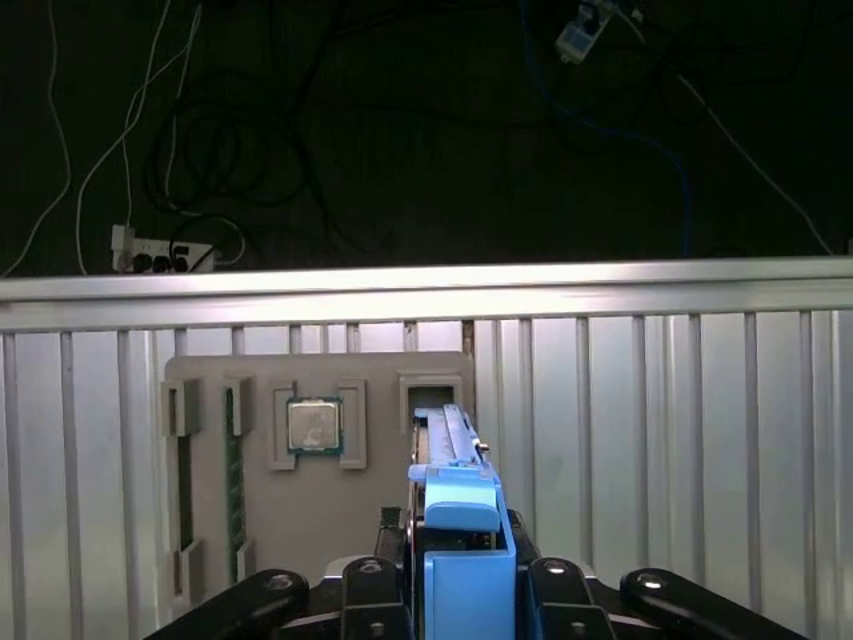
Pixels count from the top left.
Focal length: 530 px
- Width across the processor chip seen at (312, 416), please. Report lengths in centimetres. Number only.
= 3.4
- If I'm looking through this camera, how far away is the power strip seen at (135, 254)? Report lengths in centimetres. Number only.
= 116.4
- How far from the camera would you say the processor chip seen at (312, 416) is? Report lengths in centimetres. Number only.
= 34.3
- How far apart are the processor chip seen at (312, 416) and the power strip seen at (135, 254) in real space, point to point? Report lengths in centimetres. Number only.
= 102.5
